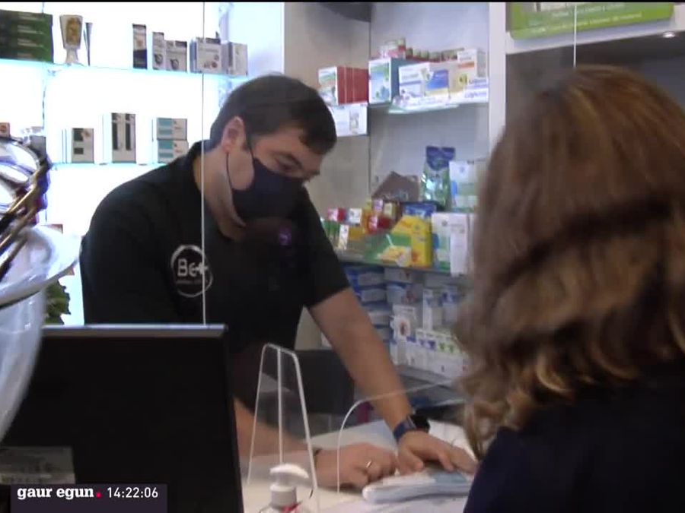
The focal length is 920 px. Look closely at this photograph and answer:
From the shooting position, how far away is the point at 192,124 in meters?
1.94

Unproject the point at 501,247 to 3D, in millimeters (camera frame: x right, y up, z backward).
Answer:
(155, 9, -898)

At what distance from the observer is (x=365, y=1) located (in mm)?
2570

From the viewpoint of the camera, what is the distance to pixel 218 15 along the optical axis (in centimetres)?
217

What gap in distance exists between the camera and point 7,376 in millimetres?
668

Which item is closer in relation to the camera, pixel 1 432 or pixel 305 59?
pixel 1 432

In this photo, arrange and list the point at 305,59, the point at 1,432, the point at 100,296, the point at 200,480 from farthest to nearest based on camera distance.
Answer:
1. the point at 305,59
2. the point at 100,296
3. the point at 200,480
4. the point at 1,432

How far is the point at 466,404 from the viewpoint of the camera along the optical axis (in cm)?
104

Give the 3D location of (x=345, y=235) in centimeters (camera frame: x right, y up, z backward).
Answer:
(1, 4, -202)

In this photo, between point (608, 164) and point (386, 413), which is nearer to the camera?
point (608, 164)

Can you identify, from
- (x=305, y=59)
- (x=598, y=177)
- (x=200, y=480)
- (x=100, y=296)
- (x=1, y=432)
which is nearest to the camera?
(x=1, y=432)

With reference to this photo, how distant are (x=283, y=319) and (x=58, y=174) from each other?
1.67 feet

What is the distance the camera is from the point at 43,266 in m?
0.58

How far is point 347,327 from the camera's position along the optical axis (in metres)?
1.96

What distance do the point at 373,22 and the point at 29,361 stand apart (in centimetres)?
188

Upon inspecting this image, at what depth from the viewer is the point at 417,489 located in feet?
4.60

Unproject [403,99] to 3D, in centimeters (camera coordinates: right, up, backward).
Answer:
(15, 39, -227)

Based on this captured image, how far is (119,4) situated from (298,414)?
1.22 meters

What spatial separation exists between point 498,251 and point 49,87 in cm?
119

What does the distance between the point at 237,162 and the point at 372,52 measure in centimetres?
62

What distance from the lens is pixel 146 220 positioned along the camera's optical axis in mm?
1790

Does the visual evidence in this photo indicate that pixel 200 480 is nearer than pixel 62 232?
No

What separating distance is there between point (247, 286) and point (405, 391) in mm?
383
